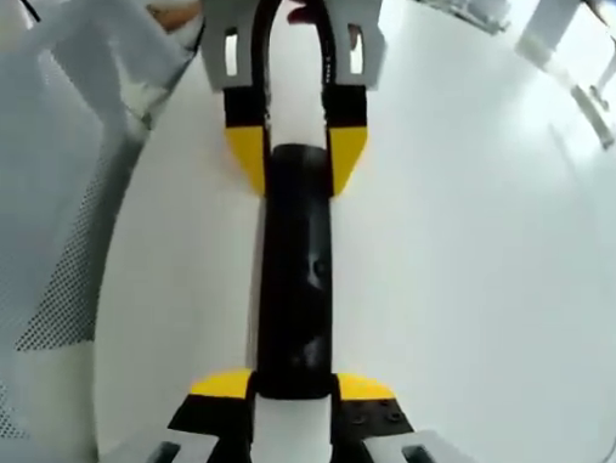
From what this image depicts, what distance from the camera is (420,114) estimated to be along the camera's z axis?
20.6cm

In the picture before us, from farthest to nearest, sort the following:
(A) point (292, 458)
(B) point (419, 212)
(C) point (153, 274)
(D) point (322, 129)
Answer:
(D) point (322, 129)
(B) point (419, 212)
(C) point (153, 274)
(A) point (292, 458)

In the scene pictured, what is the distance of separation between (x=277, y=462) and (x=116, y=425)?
107 millimetres

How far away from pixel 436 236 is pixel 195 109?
212 mm

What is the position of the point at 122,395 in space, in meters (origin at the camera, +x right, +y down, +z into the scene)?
(-0.113, 0.100, 0.103)

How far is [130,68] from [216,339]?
25.9 cm

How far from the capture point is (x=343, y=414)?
6.4cm

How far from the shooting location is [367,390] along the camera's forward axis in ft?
0.255

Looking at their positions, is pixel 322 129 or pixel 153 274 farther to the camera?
pixel 322 129

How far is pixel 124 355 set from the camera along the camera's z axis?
0.371ft

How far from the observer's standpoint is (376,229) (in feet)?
0.517

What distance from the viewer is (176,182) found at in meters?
0.158

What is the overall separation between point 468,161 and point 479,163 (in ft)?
0.048

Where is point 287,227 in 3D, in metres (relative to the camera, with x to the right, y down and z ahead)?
(-0.011, -0.002, 0.133)

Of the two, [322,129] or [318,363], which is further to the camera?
[322,129]

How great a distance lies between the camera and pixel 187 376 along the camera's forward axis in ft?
0.377

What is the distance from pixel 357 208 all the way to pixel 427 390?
0.407ft

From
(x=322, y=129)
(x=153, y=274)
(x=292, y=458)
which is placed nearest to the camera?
(x=292, y=458)

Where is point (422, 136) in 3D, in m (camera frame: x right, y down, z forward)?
(0.098, -0.081, 0.195)

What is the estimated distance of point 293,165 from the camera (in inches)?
5.88

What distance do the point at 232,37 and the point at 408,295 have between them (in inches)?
6.87

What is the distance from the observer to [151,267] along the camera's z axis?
0.443 ft

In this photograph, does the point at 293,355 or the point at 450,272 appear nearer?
the point at 293,355
